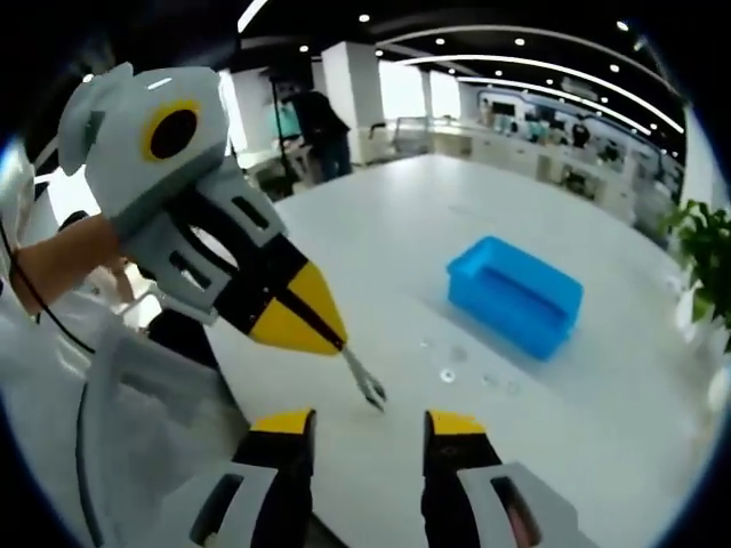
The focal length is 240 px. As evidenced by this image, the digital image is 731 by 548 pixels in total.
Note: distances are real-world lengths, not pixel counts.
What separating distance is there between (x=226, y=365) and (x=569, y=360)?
0.437 meters

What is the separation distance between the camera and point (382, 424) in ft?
0.676

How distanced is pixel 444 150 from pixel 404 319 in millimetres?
3124

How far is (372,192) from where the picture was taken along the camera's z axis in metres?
0.653

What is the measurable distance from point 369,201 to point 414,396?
0.512 m

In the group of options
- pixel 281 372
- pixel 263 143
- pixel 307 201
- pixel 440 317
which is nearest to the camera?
pixel 281 372

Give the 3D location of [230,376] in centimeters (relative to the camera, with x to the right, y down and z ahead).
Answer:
(-17.1, 10.5, 25.4)

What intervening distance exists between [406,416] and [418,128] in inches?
118.52

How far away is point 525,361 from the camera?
0.760 ft

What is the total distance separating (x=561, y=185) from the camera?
2.712 m

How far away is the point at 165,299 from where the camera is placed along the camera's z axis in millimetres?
84

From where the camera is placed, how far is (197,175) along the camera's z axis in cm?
8.9

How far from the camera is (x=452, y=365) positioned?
0.801 feet

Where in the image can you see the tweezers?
(369,392)

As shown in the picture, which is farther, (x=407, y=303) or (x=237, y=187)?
(x=407, y=303)

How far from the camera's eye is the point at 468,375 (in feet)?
0.764

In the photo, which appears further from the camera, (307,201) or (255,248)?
(307,201)

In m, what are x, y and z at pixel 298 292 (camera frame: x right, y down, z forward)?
(-0.036, 0.000, 0.122)
